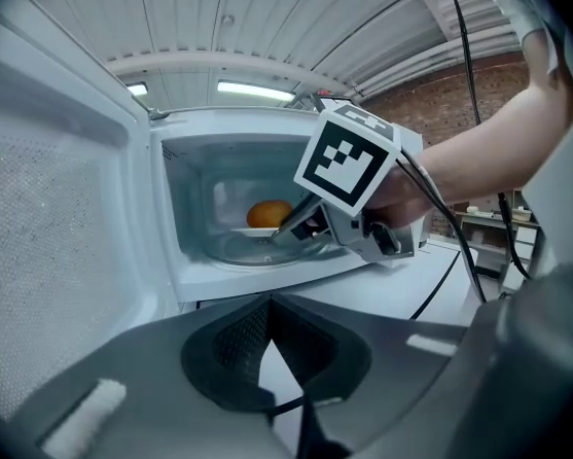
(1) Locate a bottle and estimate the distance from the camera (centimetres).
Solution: Not in the image.
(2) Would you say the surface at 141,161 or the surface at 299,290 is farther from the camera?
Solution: The surface at 299,290.
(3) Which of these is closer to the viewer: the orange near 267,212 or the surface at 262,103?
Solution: The orange near 267,212.
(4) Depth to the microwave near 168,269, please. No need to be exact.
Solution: 15 cm.
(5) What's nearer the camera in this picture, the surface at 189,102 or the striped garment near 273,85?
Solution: Not found.
